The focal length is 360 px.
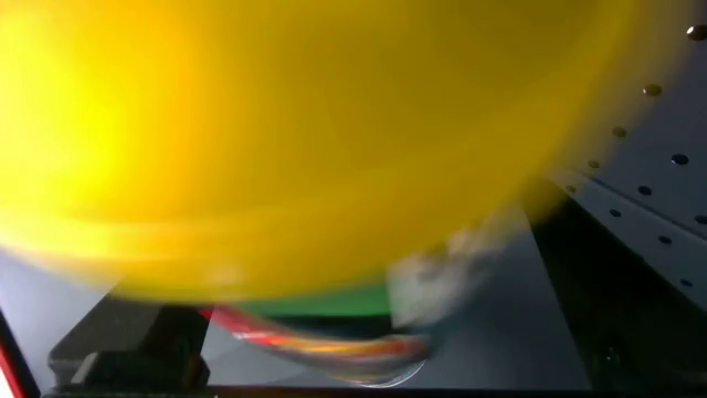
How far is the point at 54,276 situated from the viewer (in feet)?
0.836

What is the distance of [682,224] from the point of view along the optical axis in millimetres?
179

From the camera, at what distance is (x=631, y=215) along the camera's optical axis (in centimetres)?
19.3

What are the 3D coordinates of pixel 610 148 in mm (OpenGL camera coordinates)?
(129, 26, -179)

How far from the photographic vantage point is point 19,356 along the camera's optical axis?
228mm

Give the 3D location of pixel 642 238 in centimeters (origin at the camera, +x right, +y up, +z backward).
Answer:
(16.0, -2.1, -19.7)

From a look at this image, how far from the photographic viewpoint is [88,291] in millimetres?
248

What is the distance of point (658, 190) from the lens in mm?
176

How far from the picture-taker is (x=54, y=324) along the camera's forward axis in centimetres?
23.6

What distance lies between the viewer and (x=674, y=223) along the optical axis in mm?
180

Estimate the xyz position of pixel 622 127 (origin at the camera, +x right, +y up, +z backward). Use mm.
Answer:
(129, 34, -171)

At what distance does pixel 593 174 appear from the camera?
194 millimetres
